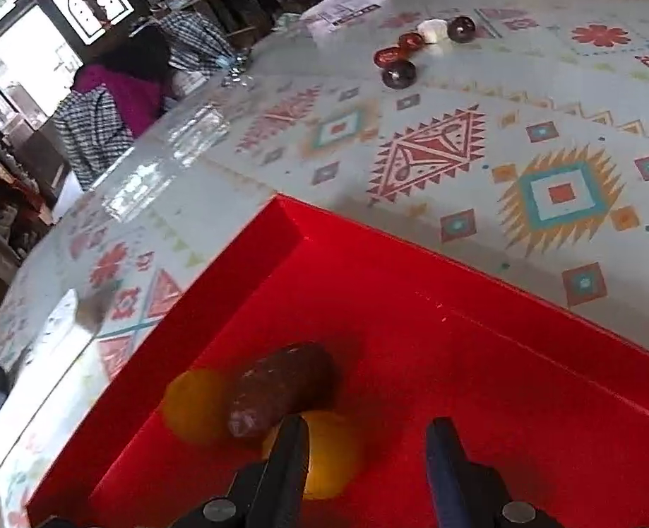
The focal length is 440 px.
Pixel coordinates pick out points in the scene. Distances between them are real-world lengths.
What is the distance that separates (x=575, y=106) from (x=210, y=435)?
0.28m

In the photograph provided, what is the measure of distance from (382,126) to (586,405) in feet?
0.78

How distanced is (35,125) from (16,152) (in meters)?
0.57

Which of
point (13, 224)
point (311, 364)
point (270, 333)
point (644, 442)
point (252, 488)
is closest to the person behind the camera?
point (252, 488)

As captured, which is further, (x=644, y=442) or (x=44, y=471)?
(x=44, y=471)

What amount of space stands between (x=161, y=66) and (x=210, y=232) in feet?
2.65

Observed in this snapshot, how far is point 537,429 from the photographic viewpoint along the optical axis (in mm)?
129

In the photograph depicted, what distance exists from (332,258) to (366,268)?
2.5cm

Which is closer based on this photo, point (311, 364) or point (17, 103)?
point (311, 364)

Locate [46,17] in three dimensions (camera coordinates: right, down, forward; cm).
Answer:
(-309.9, -281.1, 349.4)

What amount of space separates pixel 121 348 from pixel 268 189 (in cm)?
15.6

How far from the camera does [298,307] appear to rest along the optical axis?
0.718 feet

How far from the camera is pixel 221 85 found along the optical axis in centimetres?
56.9

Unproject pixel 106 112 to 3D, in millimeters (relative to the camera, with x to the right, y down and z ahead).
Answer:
(-511, -363, 881)

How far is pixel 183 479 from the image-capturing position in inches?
7.18

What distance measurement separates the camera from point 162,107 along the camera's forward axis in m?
0.95

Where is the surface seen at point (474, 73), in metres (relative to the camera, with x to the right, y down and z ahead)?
(0.113, -0.154, 0.305)

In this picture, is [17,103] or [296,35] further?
[17,103]

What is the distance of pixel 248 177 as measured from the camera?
34.2 centimetres

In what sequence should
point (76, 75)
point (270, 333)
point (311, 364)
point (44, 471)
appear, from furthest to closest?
1. point (76, 75)
2. point (44, 471)
3. point (270, 333)
4. point (311, 364)

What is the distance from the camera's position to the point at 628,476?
0.10 metres

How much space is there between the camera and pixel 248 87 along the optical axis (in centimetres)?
50.9

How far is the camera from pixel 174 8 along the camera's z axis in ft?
12.45
